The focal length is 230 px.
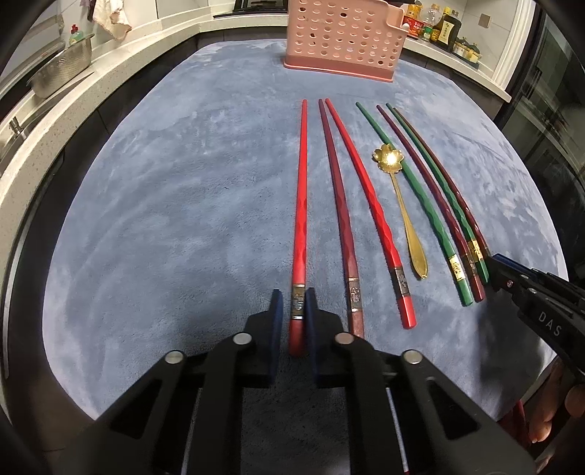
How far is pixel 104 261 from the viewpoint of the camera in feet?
0.403

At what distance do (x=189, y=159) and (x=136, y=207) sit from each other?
0.198ft

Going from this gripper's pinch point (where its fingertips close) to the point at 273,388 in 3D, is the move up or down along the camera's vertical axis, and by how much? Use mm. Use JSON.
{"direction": "down", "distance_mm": 46}

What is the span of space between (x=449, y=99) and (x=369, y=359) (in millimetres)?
490

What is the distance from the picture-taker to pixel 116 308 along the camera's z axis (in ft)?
0.359

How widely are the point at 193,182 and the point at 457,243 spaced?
0.701 ft

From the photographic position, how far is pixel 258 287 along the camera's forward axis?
0.125 m

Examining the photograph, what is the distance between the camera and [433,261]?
0.139 metres

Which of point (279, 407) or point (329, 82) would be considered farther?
point (329, 82)

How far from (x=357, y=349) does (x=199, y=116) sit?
0.246 m

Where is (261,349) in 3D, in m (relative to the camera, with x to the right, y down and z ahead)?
(-0.012, 0.041, 0.075)

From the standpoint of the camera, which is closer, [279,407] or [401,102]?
[279,407]

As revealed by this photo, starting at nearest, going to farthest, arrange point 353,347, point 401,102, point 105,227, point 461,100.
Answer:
point 353,347, point 105,227, point 401,102, point 461,100

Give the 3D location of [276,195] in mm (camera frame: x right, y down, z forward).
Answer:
(-11, -29, 155)

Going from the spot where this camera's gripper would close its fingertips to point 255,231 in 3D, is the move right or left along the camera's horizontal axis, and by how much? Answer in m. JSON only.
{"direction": "left", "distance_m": 0.023}

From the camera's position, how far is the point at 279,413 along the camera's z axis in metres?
0.093

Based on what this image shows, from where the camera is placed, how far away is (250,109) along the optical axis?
20.8cm

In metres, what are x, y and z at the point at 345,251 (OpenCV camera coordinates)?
(0.032, 0.009, 0.136)

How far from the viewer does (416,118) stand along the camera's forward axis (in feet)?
0.760

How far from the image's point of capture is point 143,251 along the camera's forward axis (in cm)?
12.9

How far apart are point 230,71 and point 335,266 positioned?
322 millimetres

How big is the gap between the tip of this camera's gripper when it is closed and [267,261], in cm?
2.5

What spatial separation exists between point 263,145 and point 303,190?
0.194 ft

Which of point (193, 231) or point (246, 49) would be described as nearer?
point (193, 231)

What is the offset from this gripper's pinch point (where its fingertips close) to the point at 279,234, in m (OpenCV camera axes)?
(-0.008, -0.036, 0.011)

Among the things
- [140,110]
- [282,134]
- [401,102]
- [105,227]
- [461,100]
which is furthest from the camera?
[461,100]

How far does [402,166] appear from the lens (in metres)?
0.179
